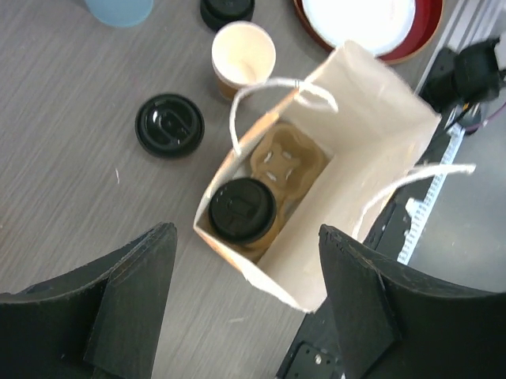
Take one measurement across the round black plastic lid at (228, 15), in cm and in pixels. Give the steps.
Real span: about 8.2 cm
Edge pixels: (202, 15), (251, 15)
Span in pixels = 251 - 202 = 49 px
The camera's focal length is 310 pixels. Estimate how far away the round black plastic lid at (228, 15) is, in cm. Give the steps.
Depth = focal length * real span / span in pixels = 310 * 8.2 / 49 = 51.9 cm
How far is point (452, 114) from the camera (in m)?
0.581
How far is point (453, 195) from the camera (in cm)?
57.8
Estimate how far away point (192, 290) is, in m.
0.485
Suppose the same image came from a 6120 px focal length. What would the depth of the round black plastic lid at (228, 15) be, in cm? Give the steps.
Depth = focal length * real span / span in pixels = 6120 * 8.2 / 49 = 1024.2 cm
